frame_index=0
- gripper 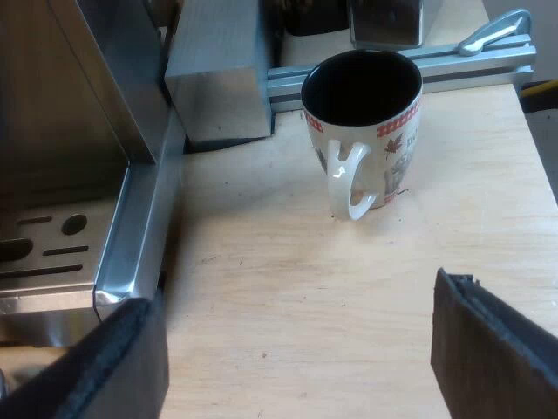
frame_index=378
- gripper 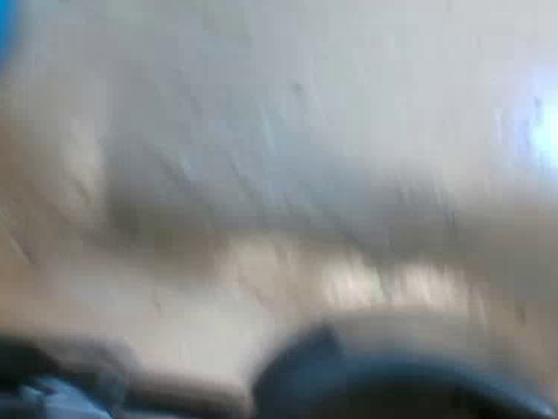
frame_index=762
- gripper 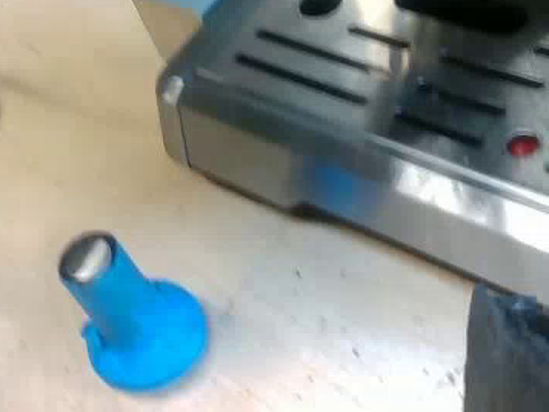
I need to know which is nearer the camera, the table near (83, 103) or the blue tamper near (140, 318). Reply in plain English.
Between the table near (83, 103) and the blue tamper near (140, 318), the one more in the foreground is the blue tamper.

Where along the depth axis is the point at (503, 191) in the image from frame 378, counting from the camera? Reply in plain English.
The camera sees the point at (503, 191) in the image from frame 378 at a depth of 8.5 in.

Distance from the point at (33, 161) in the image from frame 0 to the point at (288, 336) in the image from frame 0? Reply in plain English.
From the point at (288, 336) in the image from frame 0 to the point at (33, 161) in the image from frame 0 it is 9.7 in.

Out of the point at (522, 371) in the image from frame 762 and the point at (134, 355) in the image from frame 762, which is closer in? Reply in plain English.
Checking the point at (522, 371) in the image from frame 762 against the point at (134, 355) in the image from frame 762, the one with less depth is the point at (522, 371) in the image from frame 762.

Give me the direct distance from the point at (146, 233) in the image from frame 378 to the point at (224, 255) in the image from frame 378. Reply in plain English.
The Euclidean distance from the point at (146, 233) in the image from frame 378 to the point at (224, 255) in the image from frame 378 measures 1.0 in.

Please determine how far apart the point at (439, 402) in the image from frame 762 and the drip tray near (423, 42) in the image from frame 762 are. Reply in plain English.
Taking depth into account, the point at (439, 402) in the image from frame 762 and the drip tray near (423, 42) in the image from frame 762 are 5.5 in apart.

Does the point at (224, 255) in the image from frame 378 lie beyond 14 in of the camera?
Nope.

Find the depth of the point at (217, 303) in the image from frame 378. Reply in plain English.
Relative to the camera, the point at (217, 303) in the image from frame 378 sits at a depth of 9.9 in.

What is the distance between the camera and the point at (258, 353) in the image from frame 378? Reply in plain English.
The distance from the camera to the point at (258, 353) in the image from frame 378 is 9.8 in.

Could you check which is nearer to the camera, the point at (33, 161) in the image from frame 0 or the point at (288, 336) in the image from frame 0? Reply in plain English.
Of the point at (33, 161) in the image from frame 0 and the point at (288, 336) in the image from frame 0, the lower depth value goes to the point at (288, 336) in the image from frame 0.

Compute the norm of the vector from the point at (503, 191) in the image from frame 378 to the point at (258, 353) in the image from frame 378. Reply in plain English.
The vector from the point at (503, 191) in the image from frame 378 to the point at (258, 353) in the image from frame 378 has a length of 3.2 in.

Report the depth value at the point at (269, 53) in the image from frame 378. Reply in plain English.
The range from the camera to the point at (269, 53) in the image from frame 378 is 9.3 in.

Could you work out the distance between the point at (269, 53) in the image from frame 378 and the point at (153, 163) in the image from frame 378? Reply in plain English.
The direct distance between the point at (269, 53) in the image from frame 378 and the point at (153, 163) in the image from frame 378 works out to 1.8 in.

